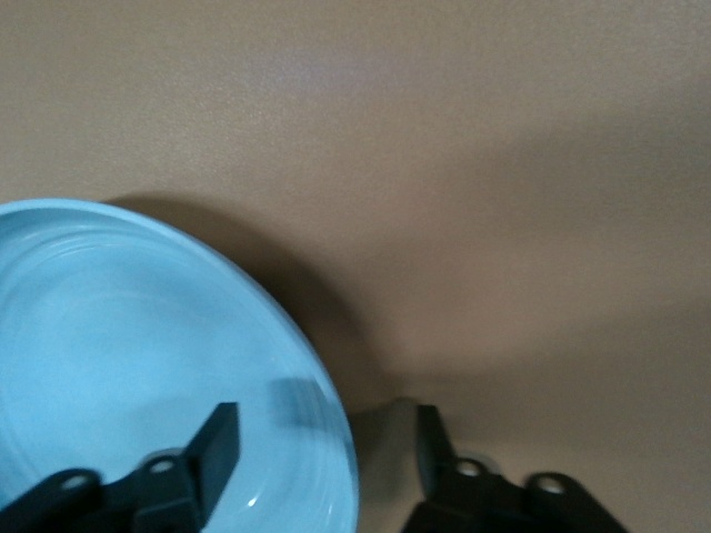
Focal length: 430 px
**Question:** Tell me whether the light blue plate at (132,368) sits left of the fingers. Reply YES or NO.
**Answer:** YES

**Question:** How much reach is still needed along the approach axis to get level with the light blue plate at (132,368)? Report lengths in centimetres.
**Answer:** It's 1.6 centimetres.

